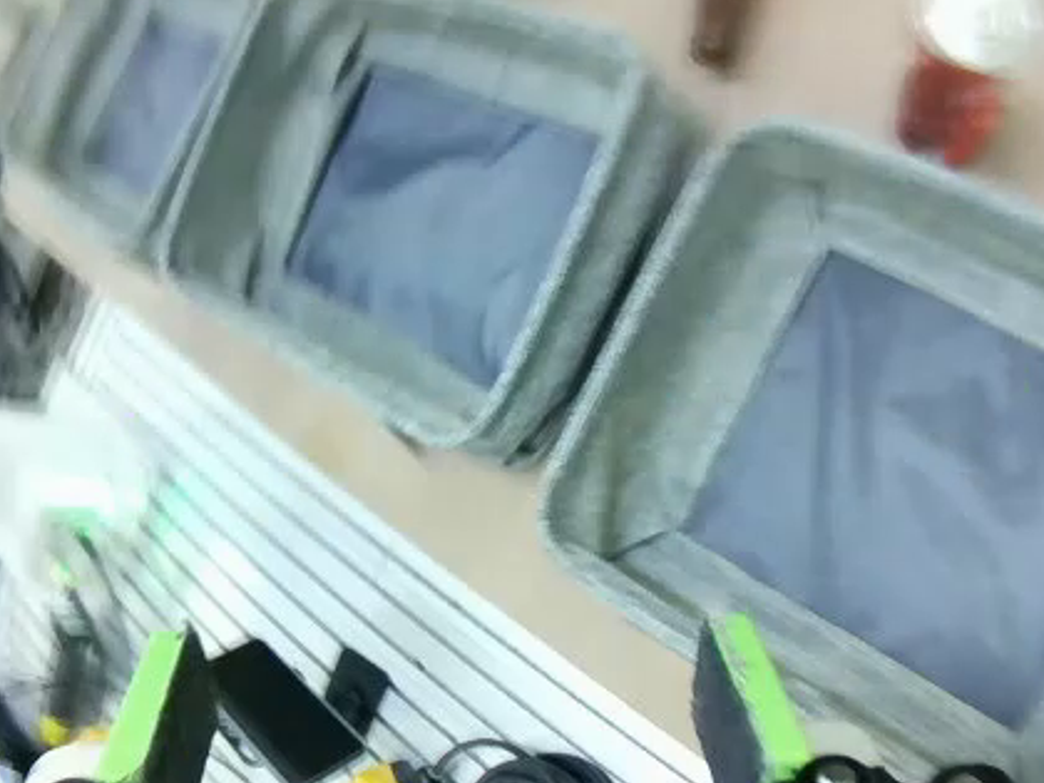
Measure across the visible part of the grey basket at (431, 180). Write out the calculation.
Actual size ≈ 22.6 cm
Edges: (330, 375), (514, 6)
Size in the image = √((514 − 330)² + (375 − 6)²) = 412 px
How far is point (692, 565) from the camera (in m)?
0.43
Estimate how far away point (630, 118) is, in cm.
40.2
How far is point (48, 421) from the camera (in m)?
0.92
